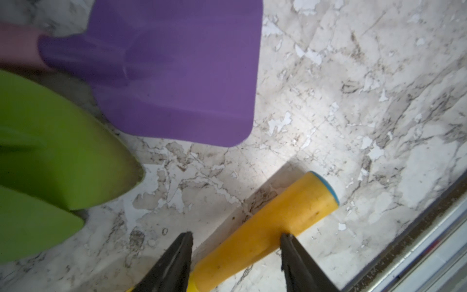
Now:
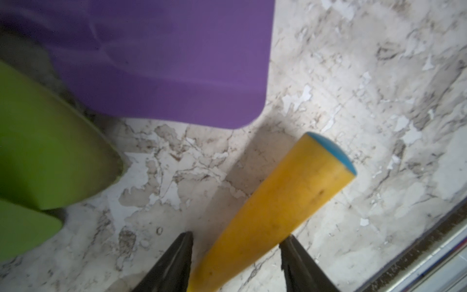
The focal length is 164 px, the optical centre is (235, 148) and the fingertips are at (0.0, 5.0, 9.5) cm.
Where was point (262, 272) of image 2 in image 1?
[253, 271]
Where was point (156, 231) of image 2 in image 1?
[162, 232]
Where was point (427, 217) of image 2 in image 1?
[397, 223]
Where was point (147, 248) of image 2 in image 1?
[153, 247]
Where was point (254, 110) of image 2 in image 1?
[246, 131]
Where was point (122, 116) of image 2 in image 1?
[142, 135]
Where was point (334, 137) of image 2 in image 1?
[311, 153]
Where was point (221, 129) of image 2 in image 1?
[219, 147]
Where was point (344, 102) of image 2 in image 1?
[317, 125]
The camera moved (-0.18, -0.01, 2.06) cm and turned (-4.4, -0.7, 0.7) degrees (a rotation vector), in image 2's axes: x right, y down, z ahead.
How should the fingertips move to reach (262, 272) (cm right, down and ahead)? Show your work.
Same point in image 1: (253, 271)
Lens distortion: small
Corrected for the turn = (253, 271) rotated by (4.4, 0.7, -0.7) degrees = (255, 252)
Shift in y = 252 - 272 = -20 px
Pixels from centre = 252 - 148 = 104 px
Depth = (focal length · move down - pixels from centre · move ahead) / shift = (164 · (-0.01) - 104 · 2.06) / (-20) = (-1.64 - 214.24) / (-20) = -215.88 / (-20) = 10.8 cm
Right of the camera ≈ 1.8 cm
Down from the camera ≈ 7.6 cm
Offset = (right, down, depth) - fingertips = (1.8, 7.6, 10.8) - (0.0, 5.0, 9.5) = (1.8, 2.6, 1.3) cm
Is that point where the fingertips would close? no
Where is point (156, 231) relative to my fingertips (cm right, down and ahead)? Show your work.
Same point in image 1: (162, 232)
Lens distortion: small
Corrected for the turn = (162, 232) rotated by (4.4, 0.7, -0.7) degrees = (168, 217)
Shift in y = 217 - 231 = -14 px
Pixels from centre = 217 - 148 = 69 px
Depth = (focal length · move down - pixels from centre · move ahead) / shift = (164 · (-0.01) - 69 · 2.06) / (-14) = (-1.64 - 142.14) / (-14) = -143.78 / (-14) = 10.3 cm
Right of the camera ≈ -5.0 cm
Down from the camera ≈ 4.9 cm
Offset = (right, down, depth) - fingertips = (-5.0, 4.9, 10.3) - (0.0, 5.0, 9.5) = (-5.0, -0.1, 0.8) cm
Is that point where the fingertips would close? maybe
